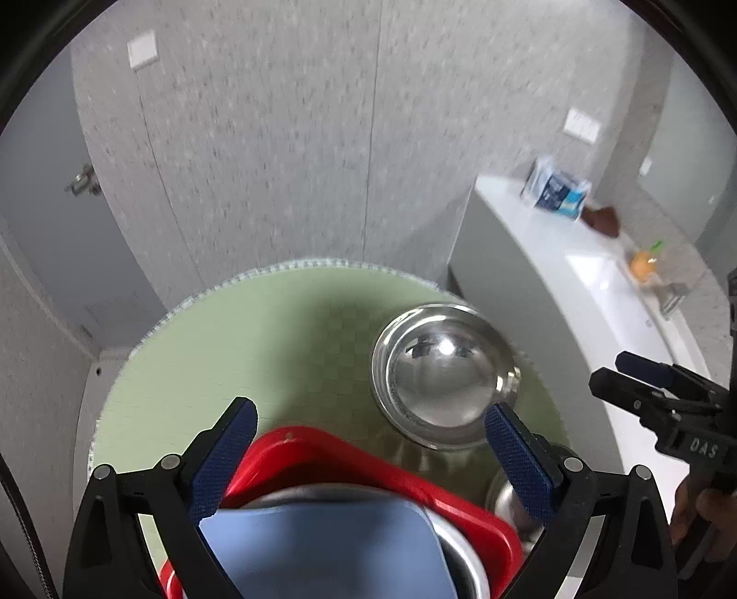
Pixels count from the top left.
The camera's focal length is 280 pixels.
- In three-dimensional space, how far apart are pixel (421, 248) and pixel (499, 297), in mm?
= 443
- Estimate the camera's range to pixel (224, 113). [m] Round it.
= 0.59
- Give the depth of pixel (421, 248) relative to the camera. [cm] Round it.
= 120
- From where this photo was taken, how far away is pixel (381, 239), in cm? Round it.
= 113
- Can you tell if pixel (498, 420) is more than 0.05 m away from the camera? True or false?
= true
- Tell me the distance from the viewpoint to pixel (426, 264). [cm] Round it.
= 128
